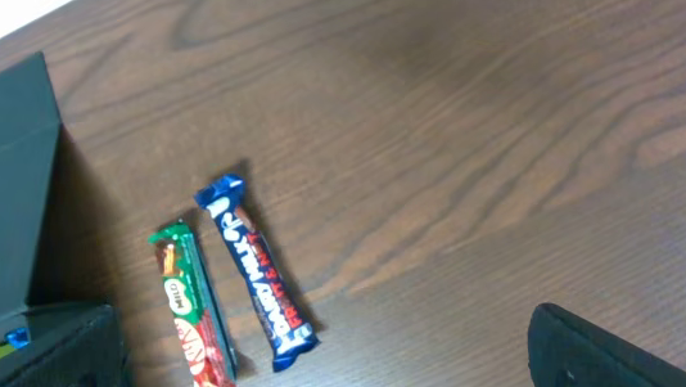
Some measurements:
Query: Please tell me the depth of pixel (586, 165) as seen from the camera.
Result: 12.1in
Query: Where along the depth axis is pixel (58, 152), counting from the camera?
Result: 14.0in
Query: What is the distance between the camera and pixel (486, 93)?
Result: 12.7in
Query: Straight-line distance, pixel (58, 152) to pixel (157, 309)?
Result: 6.7in
